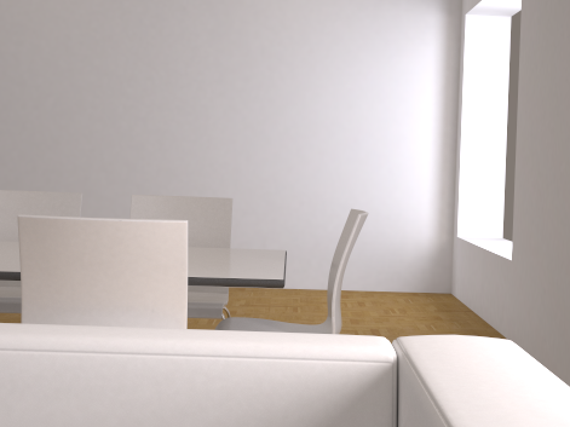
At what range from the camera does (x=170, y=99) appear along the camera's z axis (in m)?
9.45

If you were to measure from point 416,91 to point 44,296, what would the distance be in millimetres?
6695

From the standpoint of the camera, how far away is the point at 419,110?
9436mm

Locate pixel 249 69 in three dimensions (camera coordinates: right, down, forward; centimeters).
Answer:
(-31, -127, 943)

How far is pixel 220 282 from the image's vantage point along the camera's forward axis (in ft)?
11.4

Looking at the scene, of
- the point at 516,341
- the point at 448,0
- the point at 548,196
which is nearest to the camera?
the point at 548,196

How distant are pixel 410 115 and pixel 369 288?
5.18 ft

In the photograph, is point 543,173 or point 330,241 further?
point 330,241

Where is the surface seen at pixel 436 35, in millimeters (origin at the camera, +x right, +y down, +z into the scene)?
(1341, -1578, 9408)

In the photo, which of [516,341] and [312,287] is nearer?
[516,341]

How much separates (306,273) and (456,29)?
254cm

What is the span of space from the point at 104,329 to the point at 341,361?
0.34m

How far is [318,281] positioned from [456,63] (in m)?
2.29

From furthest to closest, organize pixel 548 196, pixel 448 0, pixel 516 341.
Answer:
pixel 448 0 → pixel 516 341 → pixel 548 196

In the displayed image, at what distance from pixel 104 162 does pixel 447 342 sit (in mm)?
8216

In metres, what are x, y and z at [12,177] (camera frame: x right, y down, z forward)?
(-2.35, -0.32, 9.49)

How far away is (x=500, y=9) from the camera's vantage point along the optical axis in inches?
345

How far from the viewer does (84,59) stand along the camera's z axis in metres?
9.44

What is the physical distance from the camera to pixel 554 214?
5825mm

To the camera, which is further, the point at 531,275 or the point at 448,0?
the point at 448,0

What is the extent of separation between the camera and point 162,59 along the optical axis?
9.44 metres

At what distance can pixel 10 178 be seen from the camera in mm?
9492

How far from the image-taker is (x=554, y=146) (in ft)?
19.2
